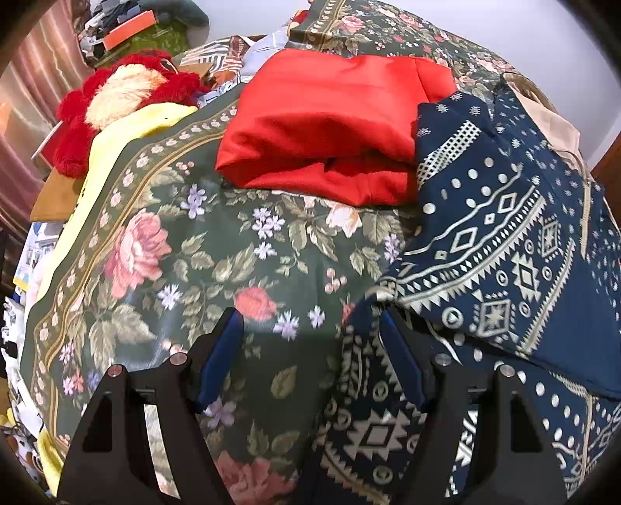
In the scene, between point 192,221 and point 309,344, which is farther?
point 192,221

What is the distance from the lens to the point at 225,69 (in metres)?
0.547

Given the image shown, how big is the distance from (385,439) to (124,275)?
18.0cm

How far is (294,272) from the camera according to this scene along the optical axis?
14.4cm

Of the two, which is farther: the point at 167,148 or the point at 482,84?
the point at 482,84

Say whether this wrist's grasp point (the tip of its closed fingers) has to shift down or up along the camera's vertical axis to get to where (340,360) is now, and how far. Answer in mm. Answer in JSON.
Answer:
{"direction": "down", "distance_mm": 28}

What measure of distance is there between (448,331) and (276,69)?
0.292 m

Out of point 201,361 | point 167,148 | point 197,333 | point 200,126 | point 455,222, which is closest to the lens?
point 201,361

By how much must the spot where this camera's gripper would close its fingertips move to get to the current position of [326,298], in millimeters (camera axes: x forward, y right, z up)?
(10, 9, 7)

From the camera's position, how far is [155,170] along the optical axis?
0.485ft

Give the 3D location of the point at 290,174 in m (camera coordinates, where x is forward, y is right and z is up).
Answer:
(0.182, -0.017, 0.061)

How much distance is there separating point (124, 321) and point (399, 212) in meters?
0.218

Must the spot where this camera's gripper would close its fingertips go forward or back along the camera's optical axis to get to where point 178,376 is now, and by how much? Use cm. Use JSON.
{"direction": "back", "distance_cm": 7.1}

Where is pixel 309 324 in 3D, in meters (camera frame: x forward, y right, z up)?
(0.130, -0.001, -0.041)

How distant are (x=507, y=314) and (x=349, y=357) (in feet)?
0.368

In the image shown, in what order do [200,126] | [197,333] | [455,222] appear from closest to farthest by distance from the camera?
1. [197,333]
2. [455,222]
3. [200,126]

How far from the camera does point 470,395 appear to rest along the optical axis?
0.055 meters

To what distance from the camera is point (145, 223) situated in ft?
0.427

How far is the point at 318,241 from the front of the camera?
0.533 feet

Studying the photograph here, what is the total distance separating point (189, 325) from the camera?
0.117m

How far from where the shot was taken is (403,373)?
0.074 metres

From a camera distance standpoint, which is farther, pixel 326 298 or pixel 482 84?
pixel 482 84

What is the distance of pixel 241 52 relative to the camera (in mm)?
552

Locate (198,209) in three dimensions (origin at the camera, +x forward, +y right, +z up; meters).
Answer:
(0.157, -0.081, 0.030)

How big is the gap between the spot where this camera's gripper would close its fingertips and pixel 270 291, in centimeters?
2.6

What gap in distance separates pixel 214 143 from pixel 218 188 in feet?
0.196

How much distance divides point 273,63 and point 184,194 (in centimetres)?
20.3
